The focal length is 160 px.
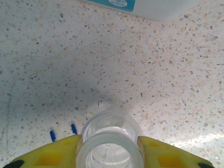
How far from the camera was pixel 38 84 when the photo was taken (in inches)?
6.86

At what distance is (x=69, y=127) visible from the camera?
0.173 m

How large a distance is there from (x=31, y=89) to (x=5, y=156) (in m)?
0.084

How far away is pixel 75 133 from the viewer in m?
0.171

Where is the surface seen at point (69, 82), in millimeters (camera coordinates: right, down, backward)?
(-48, -2, -174)

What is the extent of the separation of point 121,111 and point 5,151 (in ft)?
0.467

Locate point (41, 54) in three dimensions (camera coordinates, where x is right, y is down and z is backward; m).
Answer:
(-0.079, -0.033, -0.174)

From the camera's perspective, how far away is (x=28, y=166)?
0.059 meters

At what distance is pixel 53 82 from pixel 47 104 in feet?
0.085

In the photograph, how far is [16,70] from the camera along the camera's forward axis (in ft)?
0.573

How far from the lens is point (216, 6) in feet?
0.562

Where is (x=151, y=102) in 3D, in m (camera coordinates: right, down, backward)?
(0.043, 0.020, -0.172)

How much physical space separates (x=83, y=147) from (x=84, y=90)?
95 mm

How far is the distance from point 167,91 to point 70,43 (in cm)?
11.8

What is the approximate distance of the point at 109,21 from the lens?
17.3 centimetres

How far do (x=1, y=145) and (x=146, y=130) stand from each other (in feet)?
0.546

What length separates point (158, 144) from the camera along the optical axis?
79mm

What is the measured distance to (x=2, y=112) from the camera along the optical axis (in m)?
0.175
